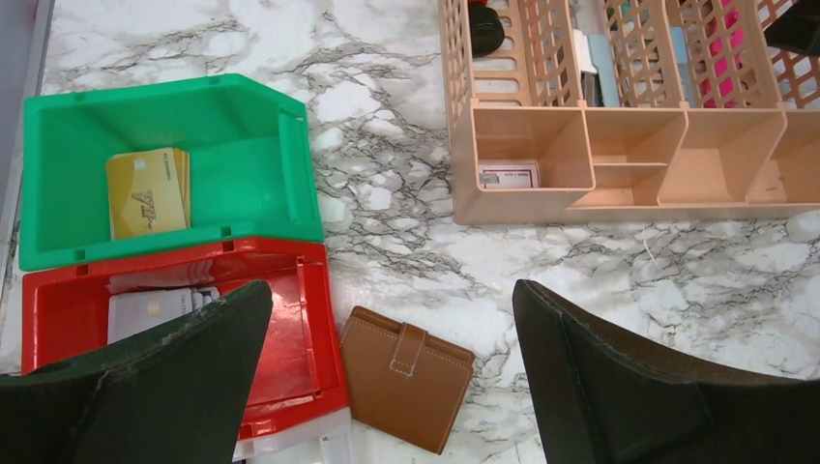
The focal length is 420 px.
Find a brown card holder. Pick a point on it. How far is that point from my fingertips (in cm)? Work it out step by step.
Where the fingertips would meet: at (393, 290), depth ≈ 14.9 cm
Brown card holder: at (408, 369), depth ≈ 31.3 cm
Ahead = object depth - fingertip depth = 31.3 - 14.9 = 16.4 cm
Right of the fingertips ≈ 0.3 cm
Down from the fingertips ≈ 8.0 cm
Total distance = √(ahead² + right² + down²) = √(16.4² + 0.3² + 8.0²) = 18.2 cm
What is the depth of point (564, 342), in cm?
10.3
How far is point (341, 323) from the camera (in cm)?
33.8
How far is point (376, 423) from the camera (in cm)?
31.0
